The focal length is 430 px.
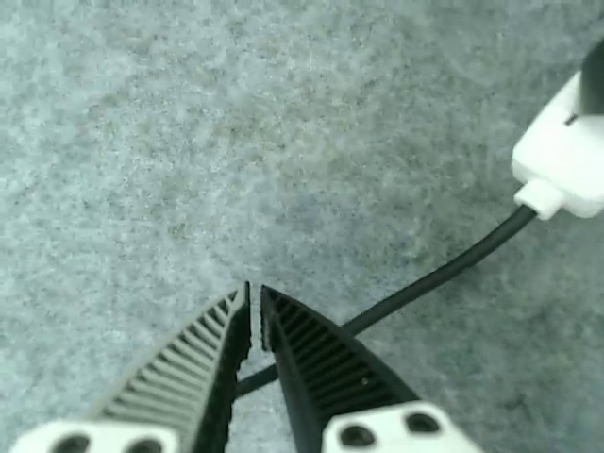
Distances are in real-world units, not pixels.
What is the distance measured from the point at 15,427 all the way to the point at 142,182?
0.295 ft

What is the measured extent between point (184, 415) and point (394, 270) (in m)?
0.07

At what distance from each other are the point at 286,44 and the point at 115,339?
4.08 inches

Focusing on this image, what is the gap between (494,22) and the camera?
4.72 inches

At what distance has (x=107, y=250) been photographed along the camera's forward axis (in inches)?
5.30

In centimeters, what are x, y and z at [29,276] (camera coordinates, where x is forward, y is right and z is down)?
(13.8, -8.4, 1.7)

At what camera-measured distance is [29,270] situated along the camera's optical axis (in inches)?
5.43

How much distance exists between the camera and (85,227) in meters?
0.14

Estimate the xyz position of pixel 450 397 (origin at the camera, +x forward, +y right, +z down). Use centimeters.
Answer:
(12.3, 4.5, 5.0)

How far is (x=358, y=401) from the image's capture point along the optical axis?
0.265 feet

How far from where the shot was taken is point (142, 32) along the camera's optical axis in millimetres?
132

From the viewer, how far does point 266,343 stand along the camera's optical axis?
10.9 cm

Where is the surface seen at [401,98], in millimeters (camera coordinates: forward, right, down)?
(124, 31, -35)

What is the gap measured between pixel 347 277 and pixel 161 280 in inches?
2.24

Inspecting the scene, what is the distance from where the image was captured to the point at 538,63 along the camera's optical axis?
11.9 cm

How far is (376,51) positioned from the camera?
124mm

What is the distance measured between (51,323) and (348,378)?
10.1cm

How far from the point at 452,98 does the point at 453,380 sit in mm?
80
